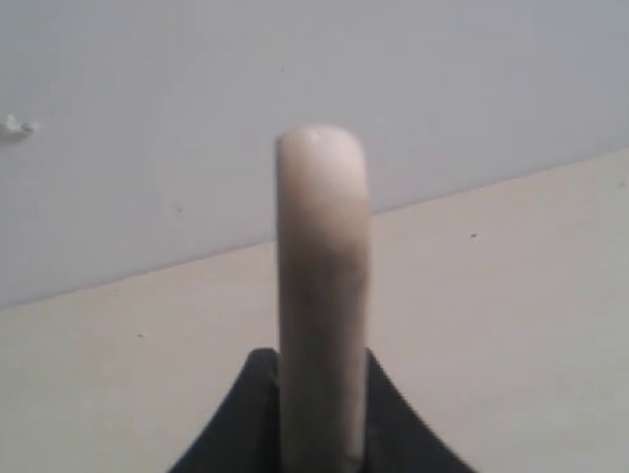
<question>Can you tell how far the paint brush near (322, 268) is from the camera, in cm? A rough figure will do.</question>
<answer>7 cm</answer>
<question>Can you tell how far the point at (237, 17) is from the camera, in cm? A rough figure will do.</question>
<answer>39 cm</answer>
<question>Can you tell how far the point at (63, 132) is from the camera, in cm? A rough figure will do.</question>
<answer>41 cm</answer>
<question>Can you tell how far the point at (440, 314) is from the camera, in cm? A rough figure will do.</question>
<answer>38 cm</answer>
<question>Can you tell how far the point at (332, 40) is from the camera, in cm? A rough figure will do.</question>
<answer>41 cm</answer>
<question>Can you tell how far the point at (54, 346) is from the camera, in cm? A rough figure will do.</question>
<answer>41 cm</answer>
